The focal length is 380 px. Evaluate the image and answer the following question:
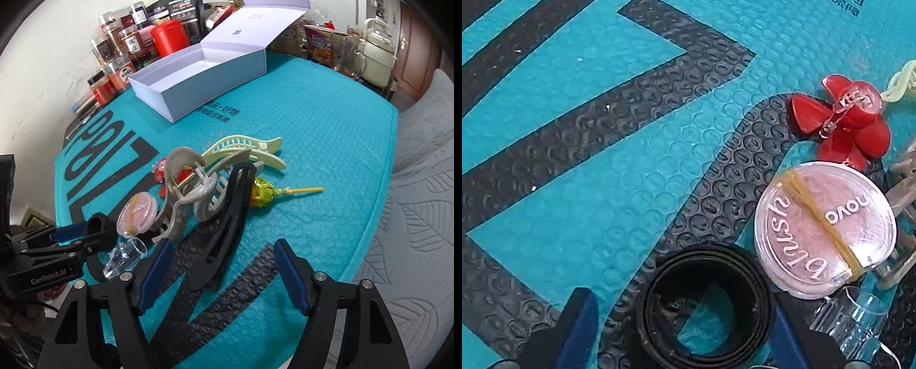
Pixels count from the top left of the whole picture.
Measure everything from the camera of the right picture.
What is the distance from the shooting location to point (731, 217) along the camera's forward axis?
0.144m

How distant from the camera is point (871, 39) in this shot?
0.209 metres

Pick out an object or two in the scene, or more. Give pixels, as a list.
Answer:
- black ring (703,321)

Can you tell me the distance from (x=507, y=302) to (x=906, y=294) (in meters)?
0.165

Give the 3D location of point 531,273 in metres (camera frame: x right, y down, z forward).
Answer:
(-0.054, 0.031, 0.120)

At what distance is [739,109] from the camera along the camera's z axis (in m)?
0.165

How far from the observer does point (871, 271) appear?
0.484 ft

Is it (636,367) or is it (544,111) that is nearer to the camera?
(636,367)

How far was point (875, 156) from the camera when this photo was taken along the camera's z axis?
16.7 centimetres

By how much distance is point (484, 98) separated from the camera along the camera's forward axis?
143mm

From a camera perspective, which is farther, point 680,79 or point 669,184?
point 680,79

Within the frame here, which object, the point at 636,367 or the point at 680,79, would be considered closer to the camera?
the point at 636,367

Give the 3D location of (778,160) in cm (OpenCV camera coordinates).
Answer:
(3.8, -1.0, 15.9)

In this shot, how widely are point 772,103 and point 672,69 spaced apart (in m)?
0.048

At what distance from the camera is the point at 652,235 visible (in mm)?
135

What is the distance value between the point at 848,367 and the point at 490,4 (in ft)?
0.716

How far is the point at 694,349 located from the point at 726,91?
4.36 inches

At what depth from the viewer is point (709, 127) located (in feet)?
0.518
